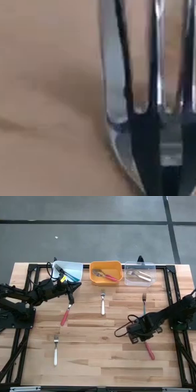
Comparing how far the spot at pixel x=66, y=191 and the spot at pixel x=181, y=36 are from the camera, the nearer is the spot at pixel x=181, y=36.
The distance between the lens and the red-handled fork at pixel x=172, y=109 is 90 millimeters.
The segment joining the red-handled fork at pixel x=172, y=109 and the spot at pixel x=101, y=146 has a length of 20 millimeters.
From where the picture was taken, the spot at pixel x=95, y=62 is about 91 millimeters away.
The distance between the lens and the spot at pixel x=62, y=3 is 87 millimeters.
The spot at pixel x=116, y=25 lies at roughly 86 millimeters from the camera.
